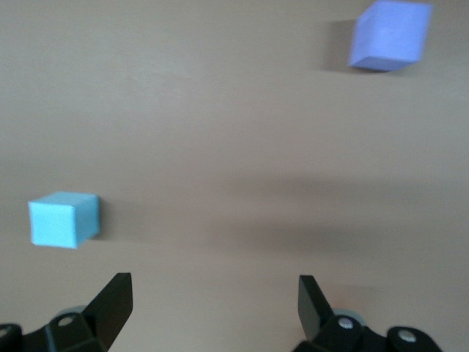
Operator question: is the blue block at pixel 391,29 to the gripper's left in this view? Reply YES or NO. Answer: NO
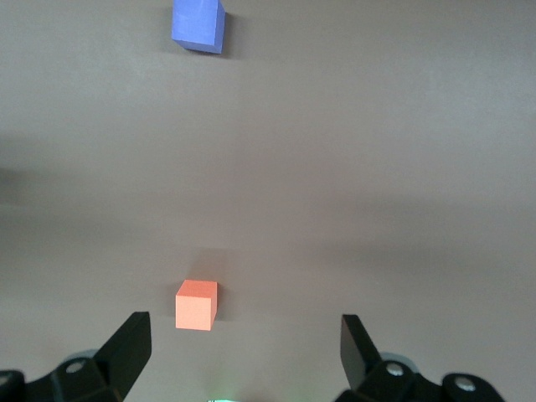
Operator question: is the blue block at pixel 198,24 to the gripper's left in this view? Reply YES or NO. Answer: YES
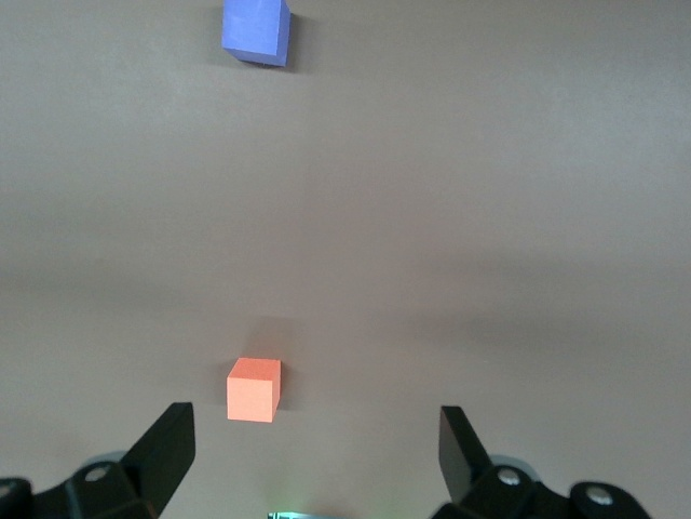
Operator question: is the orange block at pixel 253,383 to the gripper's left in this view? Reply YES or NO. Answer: YES
